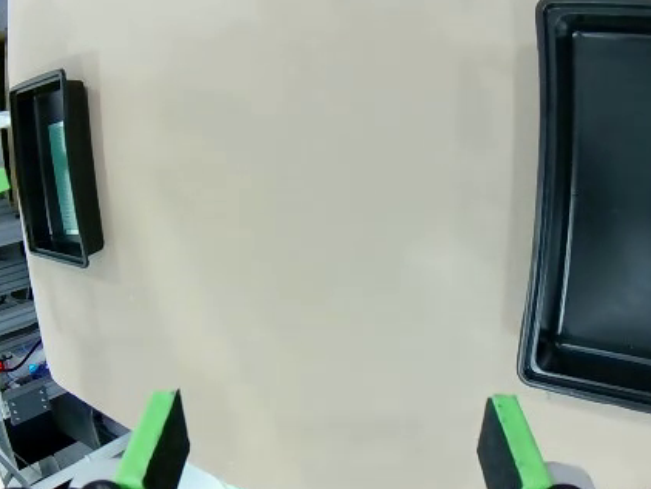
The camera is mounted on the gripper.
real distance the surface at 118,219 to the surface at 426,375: 32.0 cm
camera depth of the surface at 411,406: 34.7 cm
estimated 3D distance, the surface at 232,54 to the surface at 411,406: 26.9 cm
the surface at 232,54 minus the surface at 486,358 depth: 6.0 cm
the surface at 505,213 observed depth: 28.5 cm
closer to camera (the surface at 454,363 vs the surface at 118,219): the surface at 454,363
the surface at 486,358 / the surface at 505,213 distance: 8.7 cm
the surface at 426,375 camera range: 33.6 cm
